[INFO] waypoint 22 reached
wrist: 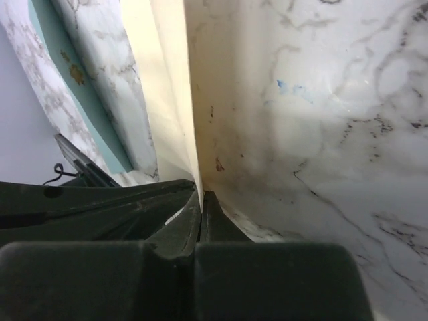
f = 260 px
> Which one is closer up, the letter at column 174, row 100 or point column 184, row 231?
Point column 184, row 231
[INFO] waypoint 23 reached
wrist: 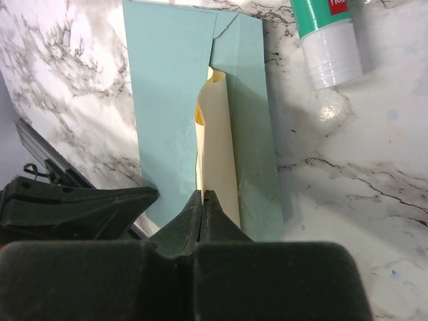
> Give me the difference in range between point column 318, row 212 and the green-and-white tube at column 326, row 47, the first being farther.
5.0cm
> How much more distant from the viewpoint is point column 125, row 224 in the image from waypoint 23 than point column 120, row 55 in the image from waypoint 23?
4.1cm
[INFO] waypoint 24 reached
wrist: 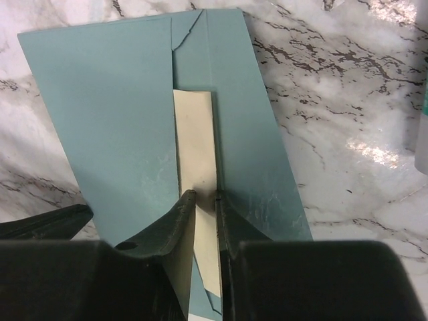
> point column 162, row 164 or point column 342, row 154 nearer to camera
Point column 342, row 154
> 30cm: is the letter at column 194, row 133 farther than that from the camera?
No
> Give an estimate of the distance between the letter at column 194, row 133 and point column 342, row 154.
7.1cm
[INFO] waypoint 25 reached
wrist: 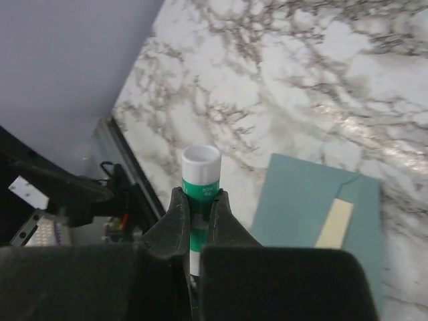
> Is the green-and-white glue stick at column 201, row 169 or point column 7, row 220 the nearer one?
The green-and-white glue stick at column 201, row 169
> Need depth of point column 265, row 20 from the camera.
38.4cm
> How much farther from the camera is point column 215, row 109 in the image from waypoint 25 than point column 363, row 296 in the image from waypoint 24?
39.7cm
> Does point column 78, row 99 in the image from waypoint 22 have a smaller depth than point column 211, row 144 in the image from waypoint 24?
No
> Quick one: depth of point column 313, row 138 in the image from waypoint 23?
13.6cm
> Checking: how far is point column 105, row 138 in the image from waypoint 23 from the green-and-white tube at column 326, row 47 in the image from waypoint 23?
27.6cm
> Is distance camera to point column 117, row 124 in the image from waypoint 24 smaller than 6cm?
No
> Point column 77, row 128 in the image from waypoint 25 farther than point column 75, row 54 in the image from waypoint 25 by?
11.4cm
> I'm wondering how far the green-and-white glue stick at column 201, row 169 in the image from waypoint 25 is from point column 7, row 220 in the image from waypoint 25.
23.3cm
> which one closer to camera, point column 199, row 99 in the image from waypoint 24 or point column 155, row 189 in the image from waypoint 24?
Point column 199, row 99 in the image from waypoint 24
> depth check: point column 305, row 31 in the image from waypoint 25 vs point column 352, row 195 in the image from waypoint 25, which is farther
Point column 305, row 31 in the image from waypoint 25
